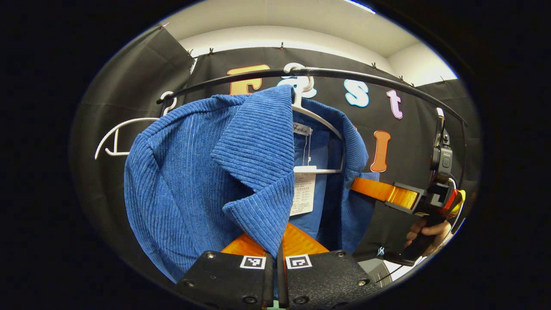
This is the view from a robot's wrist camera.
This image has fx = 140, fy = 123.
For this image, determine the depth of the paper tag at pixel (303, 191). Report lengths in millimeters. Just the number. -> 206
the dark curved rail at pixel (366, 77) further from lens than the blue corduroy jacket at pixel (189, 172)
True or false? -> True
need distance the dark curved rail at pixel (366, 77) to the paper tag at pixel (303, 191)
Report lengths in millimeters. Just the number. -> 233
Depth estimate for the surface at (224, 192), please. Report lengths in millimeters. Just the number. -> 117
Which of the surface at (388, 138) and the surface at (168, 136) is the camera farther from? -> surface at (388, 138)
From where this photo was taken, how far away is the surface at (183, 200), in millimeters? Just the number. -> 97
